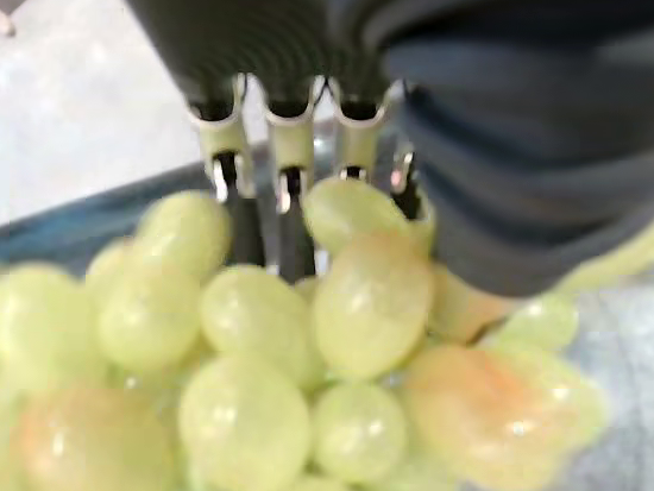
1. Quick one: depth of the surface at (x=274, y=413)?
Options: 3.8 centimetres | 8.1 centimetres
8.1 centimetres
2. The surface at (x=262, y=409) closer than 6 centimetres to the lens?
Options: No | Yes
No
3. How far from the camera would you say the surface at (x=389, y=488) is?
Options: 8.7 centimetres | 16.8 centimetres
8.7 centimetres
